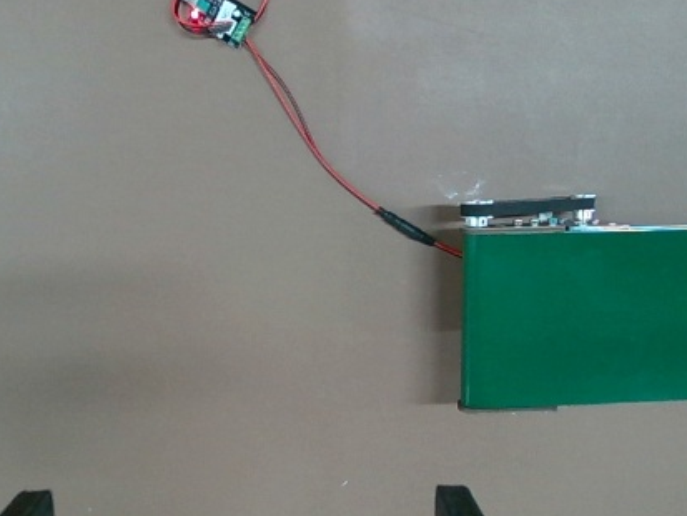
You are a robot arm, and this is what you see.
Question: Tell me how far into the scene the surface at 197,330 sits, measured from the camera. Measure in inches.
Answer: Approx. 23.4 in

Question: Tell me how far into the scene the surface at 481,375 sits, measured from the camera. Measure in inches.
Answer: Approx. 21.7 in

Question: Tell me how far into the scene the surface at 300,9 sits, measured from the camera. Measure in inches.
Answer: Approx. 21.8 in

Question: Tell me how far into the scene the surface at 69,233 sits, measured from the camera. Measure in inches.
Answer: Approx. 22.3 in

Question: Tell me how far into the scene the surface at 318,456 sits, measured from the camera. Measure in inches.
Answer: Approx. 24.6 in

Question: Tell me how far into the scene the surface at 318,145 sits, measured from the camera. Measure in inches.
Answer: Approx. 22.7 in

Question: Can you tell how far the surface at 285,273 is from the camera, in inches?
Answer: Approx. 23.3 in

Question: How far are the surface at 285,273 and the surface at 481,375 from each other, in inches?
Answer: Approx. 7.6 in

